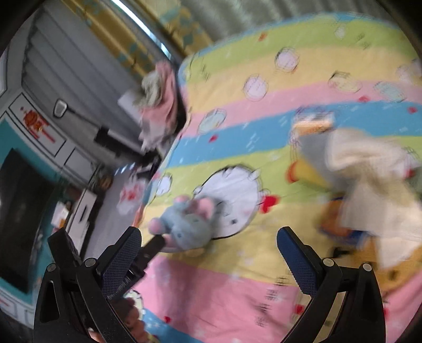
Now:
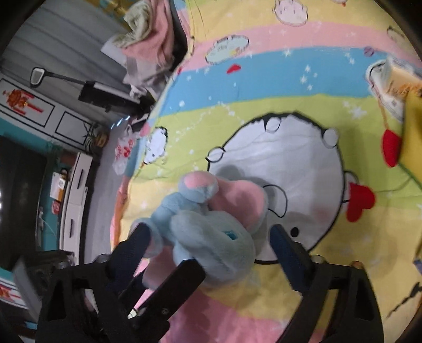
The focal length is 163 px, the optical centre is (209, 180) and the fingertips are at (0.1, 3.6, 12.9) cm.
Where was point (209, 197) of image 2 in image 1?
[186, 207]
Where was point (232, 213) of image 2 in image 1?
[201, 212]
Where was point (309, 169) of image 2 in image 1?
[240, 192]
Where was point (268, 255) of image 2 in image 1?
[219, 235]
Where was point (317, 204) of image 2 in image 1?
[244, 207]
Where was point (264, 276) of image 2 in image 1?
[217, 246]
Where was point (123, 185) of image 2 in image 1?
[140, 209]
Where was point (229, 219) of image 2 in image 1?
[197, 216]
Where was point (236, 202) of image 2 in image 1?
[201, 209]
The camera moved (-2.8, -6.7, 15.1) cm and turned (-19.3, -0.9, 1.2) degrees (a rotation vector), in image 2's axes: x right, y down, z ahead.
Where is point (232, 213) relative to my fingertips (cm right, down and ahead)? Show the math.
Match in image 1: (201, 212)
Lens distortion: small
Without the rotation = (201, 212) rotated by (19.3, 0.9, -1.2) degrees = (204, 157)
Parallax in y = 157 - 213 = -56 px
Pixels from centre = 157 - 180 = -23 px
Depth = (focal length × move down - pixels from centre × move ahead) / parallax = (163 × (-6.7) - (-23) × 15.1) / (-56) = (-1092.1 - (-347.3)) / (-56) = -744.8 / (-56) = 13.3 cm
Right of the camera = (x - centre x) × depth / focal length = (232 - 209) × 13.3 / 163 = 1.9 cm
Down from the camera = (y - centre y) × depth / focal length = (213 - 180) × 13.3 / 163 = 2.7 cm
From the fingertips = (right, down, depth) - fingertips = (1.9, 2.7, 13.3) - (0.1, 3.6, 12.9) = (1.8, -0.9, 0.4) cm
Would the fingertips close on that exact spot? maybe
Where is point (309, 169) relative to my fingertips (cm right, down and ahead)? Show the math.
Match in image 1: (240, 192)
Lens distortion: too large to triangulate
Estimated depth ≈ 12.5 cm
Right of the camera ≈ 8.9 cm
Down from the camera ≈ -1.0 cm
From the fingertips = (right, down, depth) - fingertips = (8.9, -1.0, 12.5) - (0.1, 3.6, 12.9) = (8.8, -4.6, -0.4) cm
Would the fingertips close on that exact spot? no
